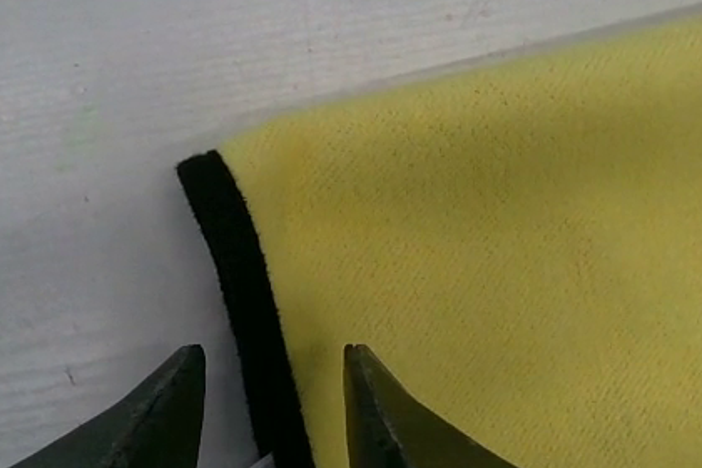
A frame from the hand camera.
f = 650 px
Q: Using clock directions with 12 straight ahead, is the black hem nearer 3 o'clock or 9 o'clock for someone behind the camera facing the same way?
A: 9 o'clock
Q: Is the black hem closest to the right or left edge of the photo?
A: left
